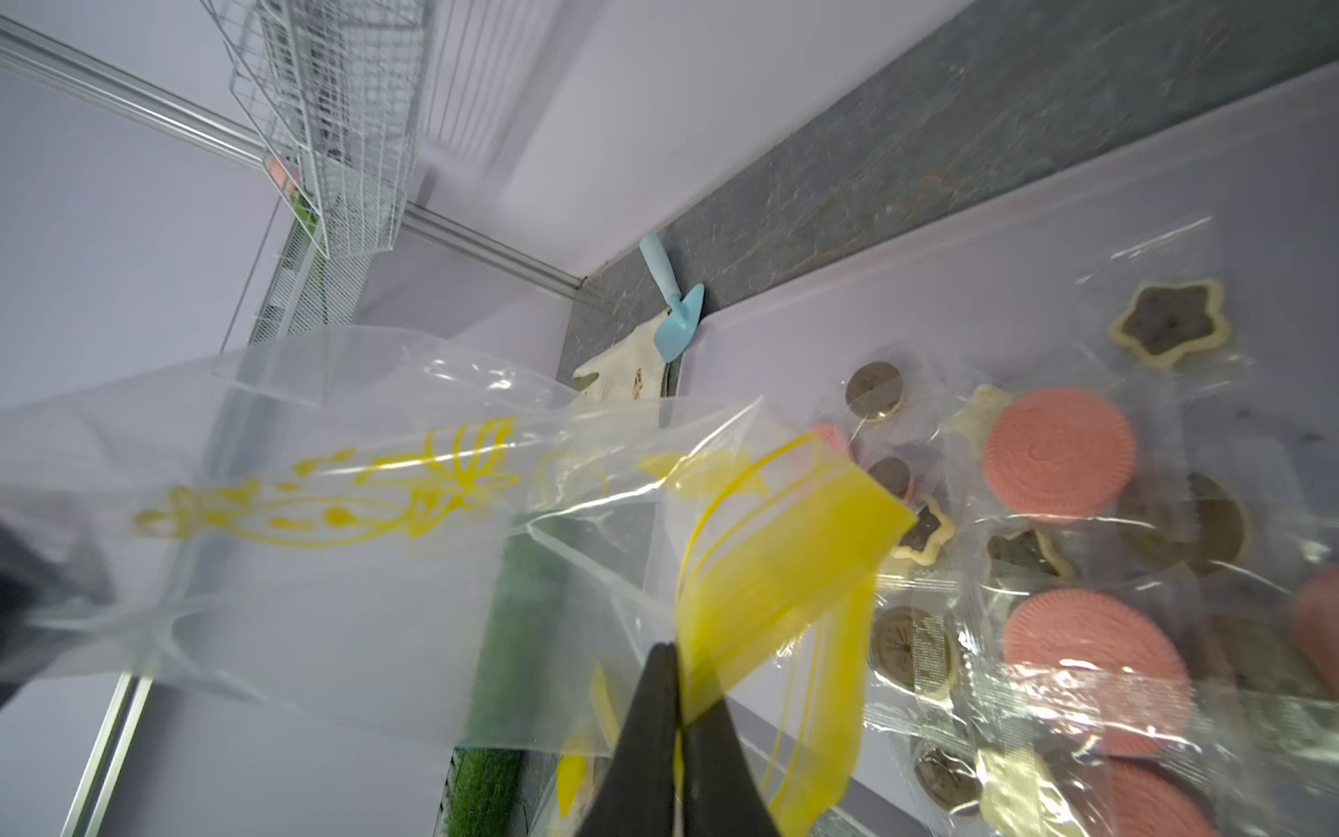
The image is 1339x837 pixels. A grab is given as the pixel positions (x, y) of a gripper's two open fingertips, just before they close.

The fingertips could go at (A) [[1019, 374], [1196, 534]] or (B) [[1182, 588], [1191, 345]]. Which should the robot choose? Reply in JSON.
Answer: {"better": "A", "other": "slips"}

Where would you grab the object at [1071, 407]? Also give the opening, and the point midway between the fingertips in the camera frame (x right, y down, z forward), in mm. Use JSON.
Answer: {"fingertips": [[999, 533], [1135, 380]], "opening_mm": 70, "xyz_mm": [151, 20, 181]}

